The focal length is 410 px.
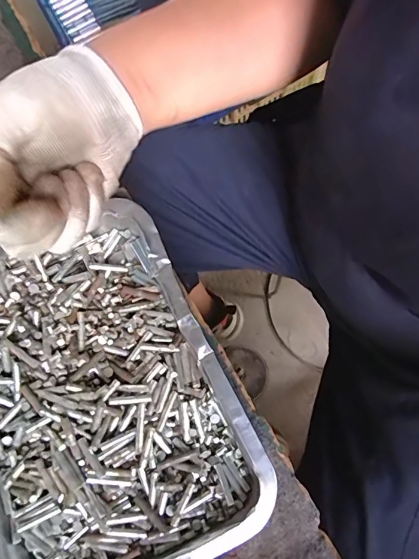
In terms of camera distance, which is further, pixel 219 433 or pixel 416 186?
pixel 219 433

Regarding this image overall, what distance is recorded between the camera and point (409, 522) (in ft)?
1.075

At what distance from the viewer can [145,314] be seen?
294 millimetres

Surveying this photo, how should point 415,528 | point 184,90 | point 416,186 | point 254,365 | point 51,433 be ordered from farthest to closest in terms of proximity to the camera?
point 254,365
point 415,528
point 184,90
point 51,433
point 416,186

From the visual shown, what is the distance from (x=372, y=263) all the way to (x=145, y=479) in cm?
21.8

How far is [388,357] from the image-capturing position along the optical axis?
404 millimetres

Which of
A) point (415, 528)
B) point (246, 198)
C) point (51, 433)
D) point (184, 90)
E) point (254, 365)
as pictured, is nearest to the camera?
point (51, 433)

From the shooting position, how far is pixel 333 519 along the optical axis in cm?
34.3

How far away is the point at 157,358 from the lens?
28.0 cm

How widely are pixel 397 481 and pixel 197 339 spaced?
24.5 cm

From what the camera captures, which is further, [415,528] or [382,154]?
[415,528]

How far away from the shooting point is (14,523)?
24.6cm

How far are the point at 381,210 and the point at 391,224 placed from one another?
1.0 centimetres

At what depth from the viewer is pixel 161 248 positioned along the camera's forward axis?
0.303m

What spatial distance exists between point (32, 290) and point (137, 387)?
104 mm

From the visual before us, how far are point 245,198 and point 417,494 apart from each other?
0.362 meters

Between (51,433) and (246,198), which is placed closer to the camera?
(51,433)

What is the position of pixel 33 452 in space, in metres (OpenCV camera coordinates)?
(-0.115, 0.115, 0.259)

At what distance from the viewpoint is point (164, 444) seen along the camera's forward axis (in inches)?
10.40

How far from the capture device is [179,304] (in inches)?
11.21

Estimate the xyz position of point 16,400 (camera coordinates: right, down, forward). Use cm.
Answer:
(-13.0, 8.4, 27.2)

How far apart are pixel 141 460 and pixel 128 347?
0.256 feet

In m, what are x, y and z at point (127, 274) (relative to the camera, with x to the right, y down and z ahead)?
(-0.060, -0.001, 0.308)
